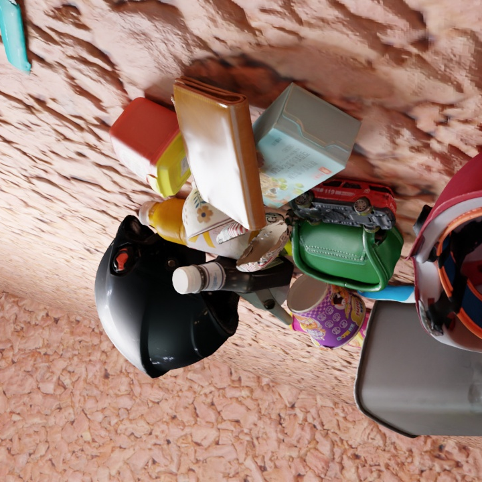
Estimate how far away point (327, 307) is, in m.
0.957
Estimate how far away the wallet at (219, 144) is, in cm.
58.6
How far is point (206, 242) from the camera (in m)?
0.850
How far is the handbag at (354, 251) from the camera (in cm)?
74.9
